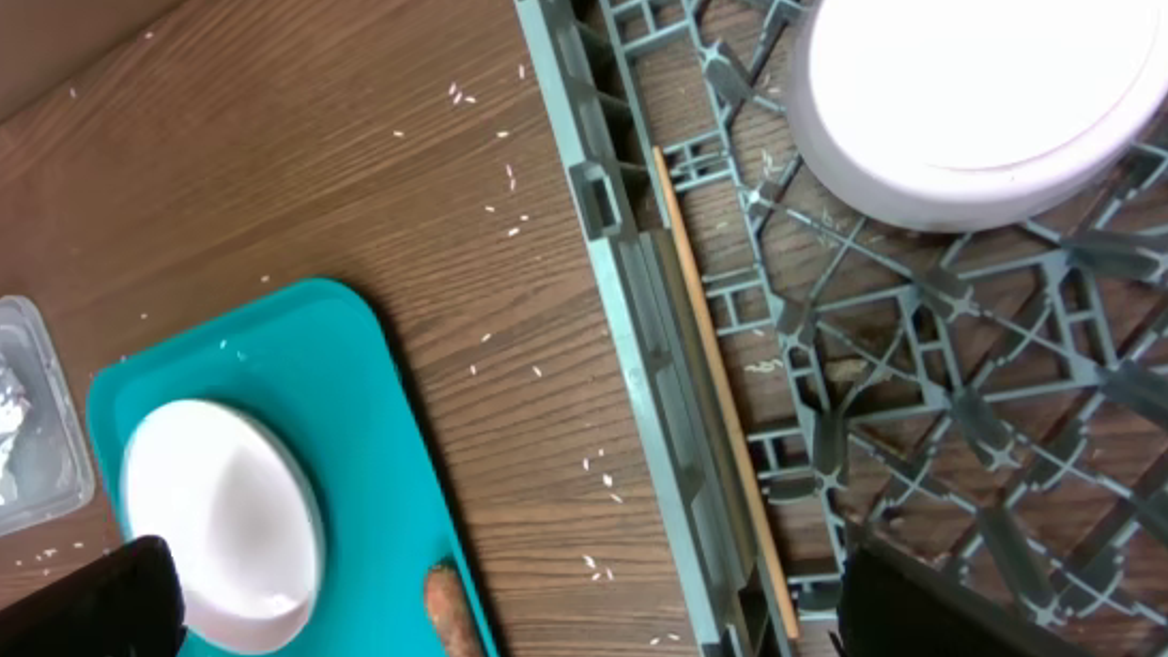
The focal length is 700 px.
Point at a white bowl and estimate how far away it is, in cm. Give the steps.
Pixel: (217, 486)
Edges: (159, 407), (297, 634)
Size in pixels = sqrt((297 - 159)^2 + (634 - 407)^2) = 266 px
Actual size ≈ 19.0 cm
Distance = focal length * actual size / size in pixels = 700 * 19.0 / 266 = 50.0 cm
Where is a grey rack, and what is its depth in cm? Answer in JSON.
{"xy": [591, 33], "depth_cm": 30.6}
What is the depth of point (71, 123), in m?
0.535
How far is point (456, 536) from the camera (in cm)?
41.6
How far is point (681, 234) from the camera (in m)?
0.327
